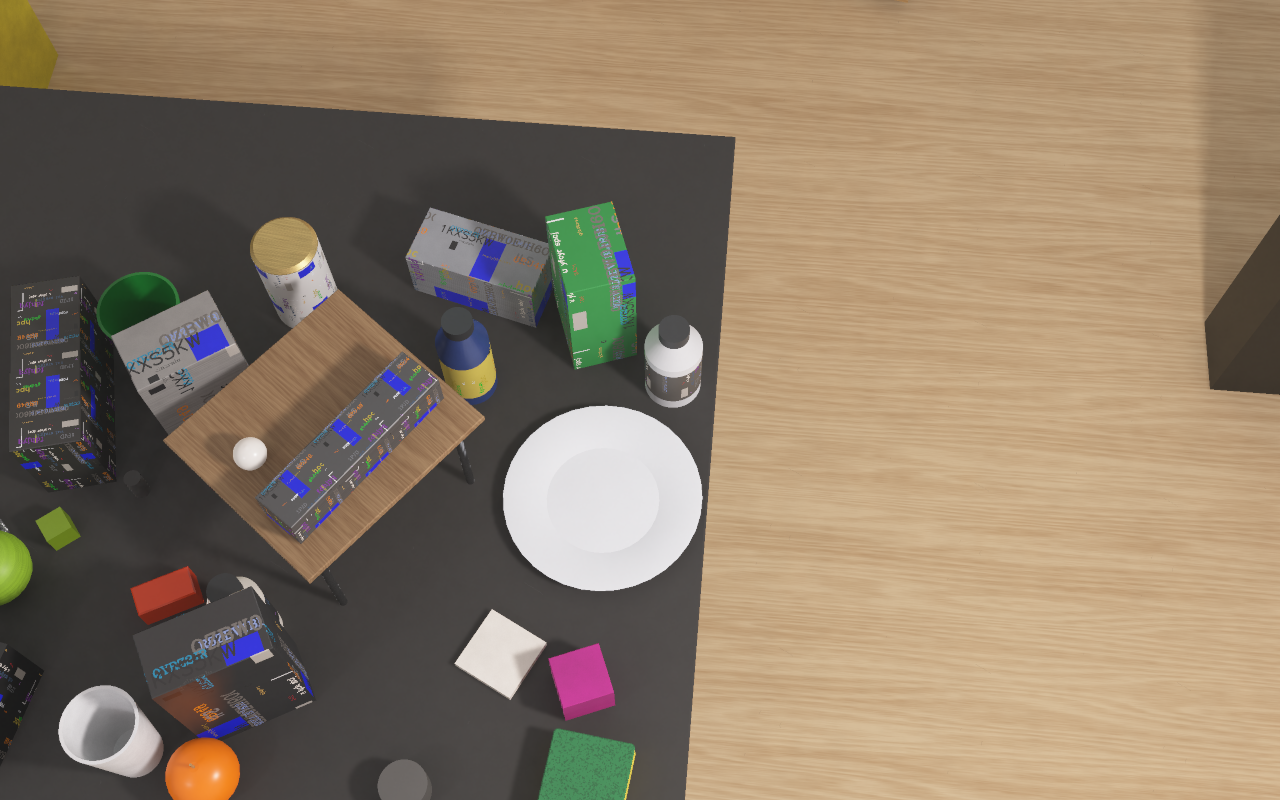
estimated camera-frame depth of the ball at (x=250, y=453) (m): 1.3
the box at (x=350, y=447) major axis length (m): 0.2
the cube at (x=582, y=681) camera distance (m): 1.3
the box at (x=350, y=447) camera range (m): 1.3
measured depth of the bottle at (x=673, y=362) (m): 1.4
